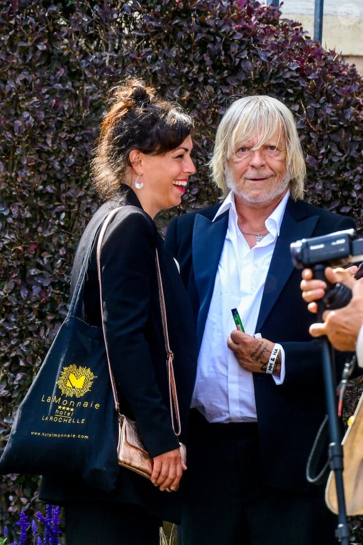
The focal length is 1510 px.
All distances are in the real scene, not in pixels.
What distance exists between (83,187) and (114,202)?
2.73 metres

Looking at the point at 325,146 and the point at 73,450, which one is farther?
the point at 325,146

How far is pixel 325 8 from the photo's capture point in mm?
11289

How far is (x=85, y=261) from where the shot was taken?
16.5 feet

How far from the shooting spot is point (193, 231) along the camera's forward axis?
20.9ft

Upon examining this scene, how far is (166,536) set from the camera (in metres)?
8.41

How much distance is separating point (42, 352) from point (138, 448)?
10.6 ft

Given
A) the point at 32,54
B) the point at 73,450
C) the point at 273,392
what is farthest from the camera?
the point at 32,54

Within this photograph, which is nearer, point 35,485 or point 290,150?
point 290,150

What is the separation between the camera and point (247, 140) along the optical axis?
6.18 meters

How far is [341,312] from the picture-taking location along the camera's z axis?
13.4 ft

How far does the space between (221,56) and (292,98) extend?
453 mm

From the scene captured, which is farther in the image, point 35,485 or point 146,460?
point 35,485

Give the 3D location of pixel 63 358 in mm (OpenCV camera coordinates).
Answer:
(-378, 274, 4828)

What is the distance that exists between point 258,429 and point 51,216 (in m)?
2.76

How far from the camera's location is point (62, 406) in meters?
4.76

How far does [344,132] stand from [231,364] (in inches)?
100

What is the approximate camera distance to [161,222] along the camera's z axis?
27.4ft

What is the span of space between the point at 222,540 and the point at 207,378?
2.02ft

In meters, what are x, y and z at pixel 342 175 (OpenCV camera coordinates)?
(0.85, -0.51, 7.94)

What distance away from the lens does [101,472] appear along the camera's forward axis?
460cm

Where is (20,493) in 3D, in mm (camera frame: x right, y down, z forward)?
(-852, 1167, 7961)

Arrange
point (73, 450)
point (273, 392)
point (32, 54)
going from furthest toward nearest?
point (32, 54)
point (273, 392)
point (73, 450)
